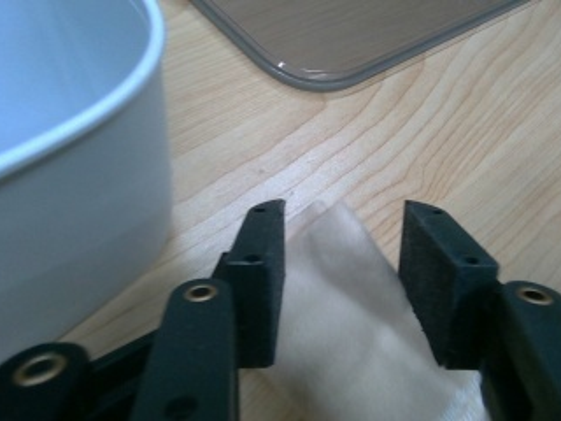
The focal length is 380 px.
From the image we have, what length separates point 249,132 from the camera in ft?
0.57

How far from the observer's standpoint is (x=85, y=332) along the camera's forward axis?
0.12m

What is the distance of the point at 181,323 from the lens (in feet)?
0.20

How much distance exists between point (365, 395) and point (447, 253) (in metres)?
0.05

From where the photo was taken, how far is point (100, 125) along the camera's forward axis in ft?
0.22

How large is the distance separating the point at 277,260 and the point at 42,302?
0.06 meters

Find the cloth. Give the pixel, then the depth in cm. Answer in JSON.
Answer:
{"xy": [333, 316], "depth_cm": 11.5}

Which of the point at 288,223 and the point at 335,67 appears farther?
the point at 335,67

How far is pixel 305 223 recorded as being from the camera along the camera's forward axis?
0.15m

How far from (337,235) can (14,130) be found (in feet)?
0.40

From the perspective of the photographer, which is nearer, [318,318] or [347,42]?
[318,318]

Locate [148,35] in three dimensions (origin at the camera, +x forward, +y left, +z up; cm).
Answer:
(8.2, 2.8, 3.7)

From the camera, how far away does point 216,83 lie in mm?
187

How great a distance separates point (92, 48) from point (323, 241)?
0.318 ft

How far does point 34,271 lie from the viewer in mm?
82

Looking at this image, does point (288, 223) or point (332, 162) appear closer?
point (288, 223)

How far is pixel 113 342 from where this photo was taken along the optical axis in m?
0.12

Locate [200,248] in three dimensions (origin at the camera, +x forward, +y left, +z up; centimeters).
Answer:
(14.1, 2.9, -1.4)
